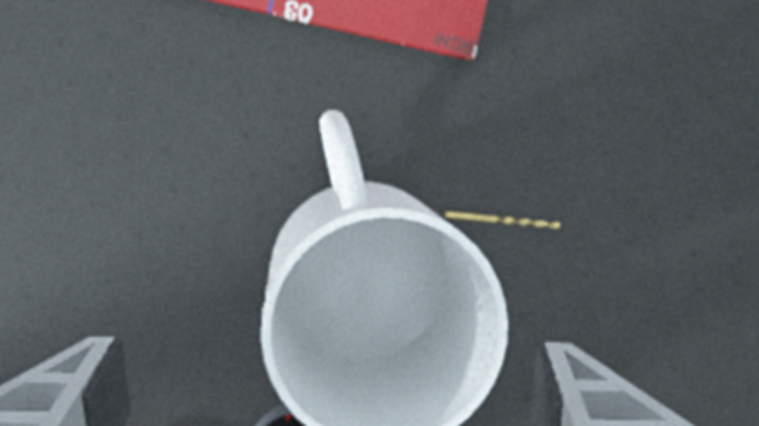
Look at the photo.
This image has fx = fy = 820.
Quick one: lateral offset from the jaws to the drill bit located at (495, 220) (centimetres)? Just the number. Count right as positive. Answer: 6.3
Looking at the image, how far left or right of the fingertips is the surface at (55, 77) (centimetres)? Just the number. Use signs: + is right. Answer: -14.5
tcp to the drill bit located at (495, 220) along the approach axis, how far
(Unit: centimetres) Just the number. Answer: 24.9
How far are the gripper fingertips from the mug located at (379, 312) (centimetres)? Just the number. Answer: 26.0
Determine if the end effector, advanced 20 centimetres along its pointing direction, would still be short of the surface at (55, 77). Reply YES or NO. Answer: YES.
